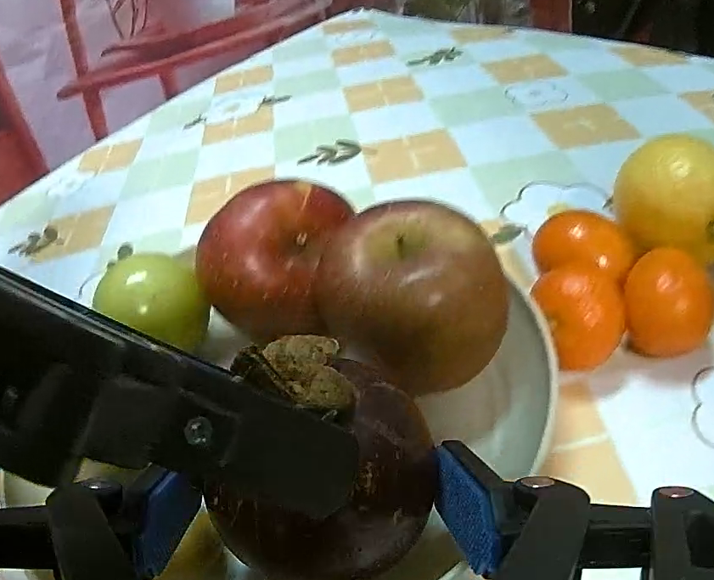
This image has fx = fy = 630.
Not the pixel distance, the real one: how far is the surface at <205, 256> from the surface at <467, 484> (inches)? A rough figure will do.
Roughly 6 in in a straight line.
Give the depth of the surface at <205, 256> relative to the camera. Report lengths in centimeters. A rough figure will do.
It's roughly 24 cm from the lens.
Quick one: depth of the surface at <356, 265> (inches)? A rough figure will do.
The depth is 8 in.
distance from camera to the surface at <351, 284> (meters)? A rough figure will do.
Close to 0.20 m.
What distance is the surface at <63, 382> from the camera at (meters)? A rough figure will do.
Maybe 0.07 m.
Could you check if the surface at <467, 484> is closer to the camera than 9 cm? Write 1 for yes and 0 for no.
0
